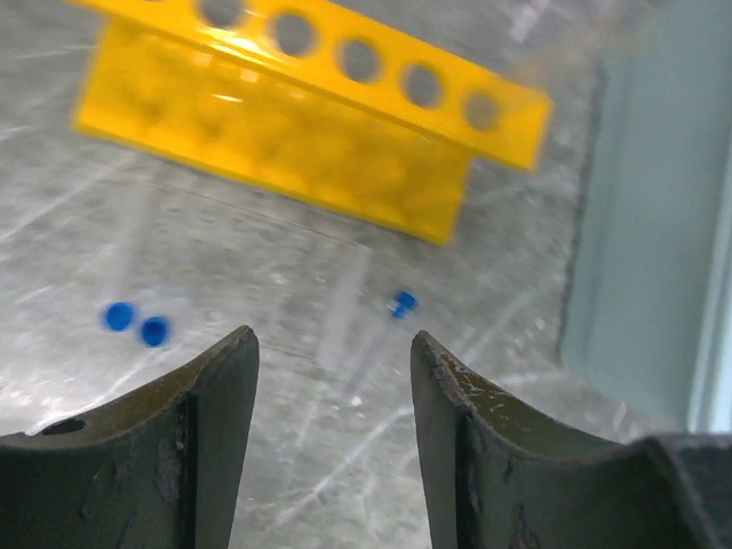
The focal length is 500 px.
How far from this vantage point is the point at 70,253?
10.90 inches

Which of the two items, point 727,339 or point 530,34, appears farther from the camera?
point 530,34

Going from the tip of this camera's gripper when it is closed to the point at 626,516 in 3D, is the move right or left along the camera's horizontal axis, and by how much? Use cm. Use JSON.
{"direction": "right", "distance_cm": 3.0}

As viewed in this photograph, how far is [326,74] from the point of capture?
22.0 centimetres

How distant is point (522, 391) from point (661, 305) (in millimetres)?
122

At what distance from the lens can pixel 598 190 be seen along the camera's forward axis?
344 mm

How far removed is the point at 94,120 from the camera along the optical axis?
0.26 metres

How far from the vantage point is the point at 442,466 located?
97 millimetres

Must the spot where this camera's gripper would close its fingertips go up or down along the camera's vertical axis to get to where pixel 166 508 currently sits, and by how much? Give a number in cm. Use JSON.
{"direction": "down", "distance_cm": 1.8}

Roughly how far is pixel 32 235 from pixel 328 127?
18.0 cm

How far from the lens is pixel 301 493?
0.32 m

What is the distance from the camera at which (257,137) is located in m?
0.29

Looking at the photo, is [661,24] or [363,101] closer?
[363,101]

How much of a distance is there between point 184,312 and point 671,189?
287 mm

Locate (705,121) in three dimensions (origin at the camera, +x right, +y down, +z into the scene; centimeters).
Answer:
(17.5, -7.9, 25.7)

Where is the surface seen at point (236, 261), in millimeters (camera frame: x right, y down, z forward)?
(-80, -8, 301)

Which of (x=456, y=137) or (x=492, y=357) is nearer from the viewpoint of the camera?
(x=456, y=137)

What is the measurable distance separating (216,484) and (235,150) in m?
0.22

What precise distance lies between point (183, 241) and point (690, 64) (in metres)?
0.31

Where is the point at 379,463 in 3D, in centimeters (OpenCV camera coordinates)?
(0.9, 12.7, 33.1)

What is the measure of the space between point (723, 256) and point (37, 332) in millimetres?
354

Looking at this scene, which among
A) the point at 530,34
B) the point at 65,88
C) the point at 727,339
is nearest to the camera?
the point at 727,339

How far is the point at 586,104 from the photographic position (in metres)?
0.36

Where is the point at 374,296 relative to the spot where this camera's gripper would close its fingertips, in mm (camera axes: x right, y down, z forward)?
(15, -4, 177)

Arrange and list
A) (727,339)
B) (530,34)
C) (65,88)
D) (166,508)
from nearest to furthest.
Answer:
1. (166,508)
2. (727,339)
3. (65,88)
4. (530,34)

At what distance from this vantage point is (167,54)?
0.27 m

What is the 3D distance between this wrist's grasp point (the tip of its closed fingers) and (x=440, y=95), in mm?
144
